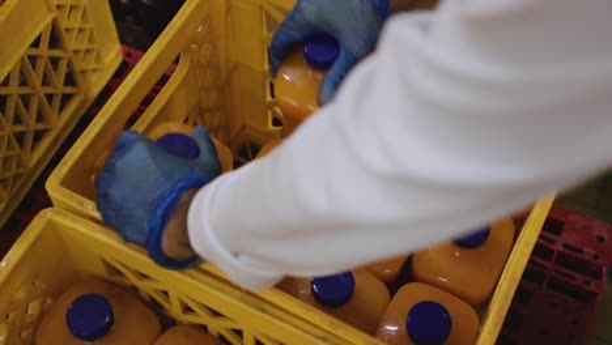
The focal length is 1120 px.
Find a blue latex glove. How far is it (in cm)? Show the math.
Position in the image: (151, 188)
Opposite edges: (120, 234), (196, 127)
Apparent size = √((196 - 120)² + (234 - 127)²) = 131 px
True size ≈ 11.0 cm
Distance from the camera = focal length × true size / apparent size = 1120 × 11.0 / 131 = 94.0 cm
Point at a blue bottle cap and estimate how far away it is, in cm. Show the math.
Position in the image: (179, 145)
Opposite edges: (158, 139), (199, 153)
Apparent size = √((199 - 158)² + (153 - 139)²) = 43 px
True size ≈ 4.0 cm
Distance from the camera = focal length × true size / apparent size = 1120 × 4.0 / 43 = 104.2 cm
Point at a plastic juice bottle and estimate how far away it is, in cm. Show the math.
Position in the image: (344, 297)
Opposite edges: (279, 284), (386, 306)
Apparent size = √((386 - 279)² + (306 - 284)²) = 109 px
True size ≈ 10.2 cm
Distance from the camera = focal length × true size / apparent size = 1120 × 10.2 / 109 = 104.8 cm
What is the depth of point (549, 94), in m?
0.654
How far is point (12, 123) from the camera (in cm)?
115.8
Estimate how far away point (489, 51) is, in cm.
65.6
